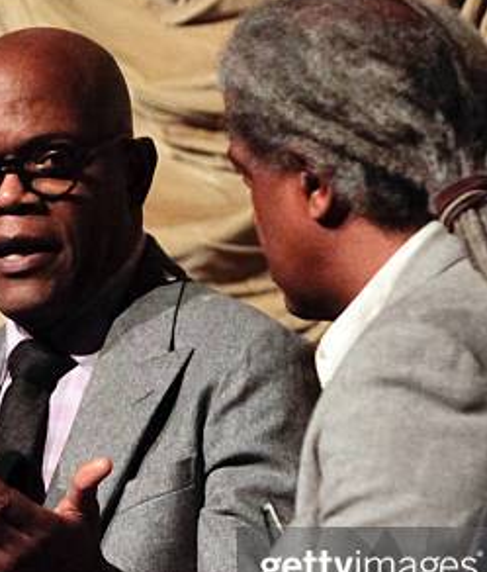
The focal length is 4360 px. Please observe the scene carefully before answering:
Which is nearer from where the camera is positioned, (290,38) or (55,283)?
(290,38)

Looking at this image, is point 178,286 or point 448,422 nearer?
point 448,422

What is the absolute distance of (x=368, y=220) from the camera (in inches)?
174

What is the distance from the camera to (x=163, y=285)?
5.93 m

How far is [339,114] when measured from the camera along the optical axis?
14.3ft

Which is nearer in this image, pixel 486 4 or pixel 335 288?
pixel 335 288

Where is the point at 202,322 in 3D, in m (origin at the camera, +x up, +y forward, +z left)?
(-0.05, 5.71, 0.05)

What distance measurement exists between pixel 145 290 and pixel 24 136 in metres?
0.33

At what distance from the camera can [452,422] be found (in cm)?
387

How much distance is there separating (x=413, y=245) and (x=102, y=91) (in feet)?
5.22

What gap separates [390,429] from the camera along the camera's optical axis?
387 centimetres

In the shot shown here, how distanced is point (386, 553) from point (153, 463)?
163 centimetres

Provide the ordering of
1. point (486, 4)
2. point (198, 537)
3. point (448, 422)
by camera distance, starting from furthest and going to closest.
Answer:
1. point (486, 4)
2. point (198, 537)
3. point (448, 422)

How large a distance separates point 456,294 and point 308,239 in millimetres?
428

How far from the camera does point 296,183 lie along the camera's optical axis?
4461 mm

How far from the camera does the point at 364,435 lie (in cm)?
389

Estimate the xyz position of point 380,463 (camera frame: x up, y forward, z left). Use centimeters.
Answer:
(-16, 385, -12)

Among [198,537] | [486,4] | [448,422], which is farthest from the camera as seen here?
[486,4]

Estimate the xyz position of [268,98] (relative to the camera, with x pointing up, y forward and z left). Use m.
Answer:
(0.19, 4.44, -0.03)

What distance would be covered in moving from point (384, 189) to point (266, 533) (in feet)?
3.06

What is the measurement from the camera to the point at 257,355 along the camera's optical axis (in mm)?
5589

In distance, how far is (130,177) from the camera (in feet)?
19.3

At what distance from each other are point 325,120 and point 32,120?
138 centimetres
